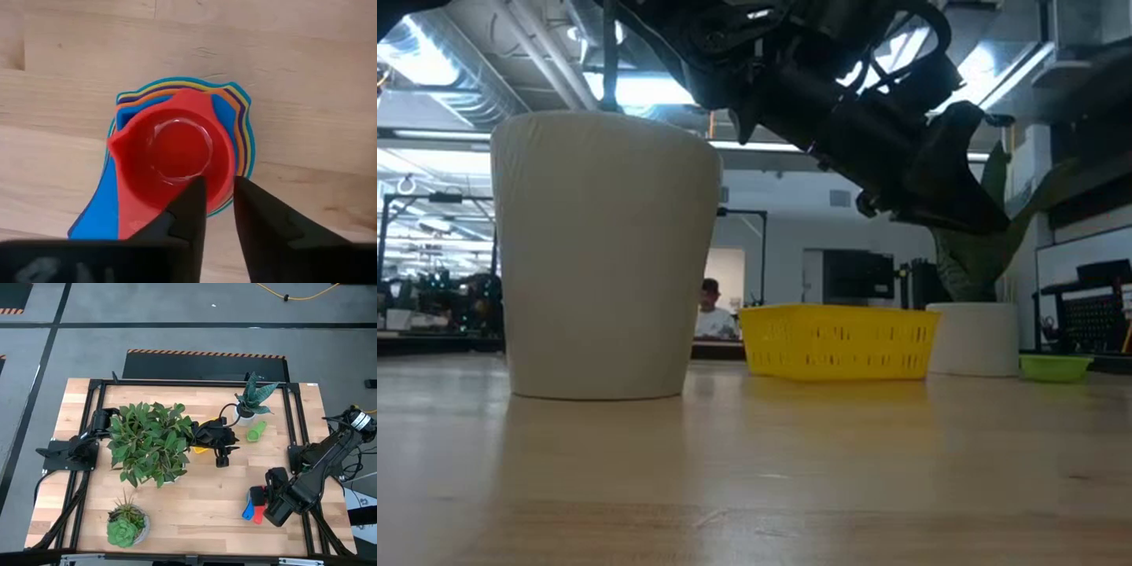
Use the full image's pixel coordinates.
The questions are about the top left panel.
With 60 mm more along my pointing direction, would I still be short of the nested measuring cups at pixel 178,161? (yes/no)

no

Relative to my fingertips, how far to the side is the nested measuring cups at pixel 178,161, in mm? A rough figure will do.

left: 21

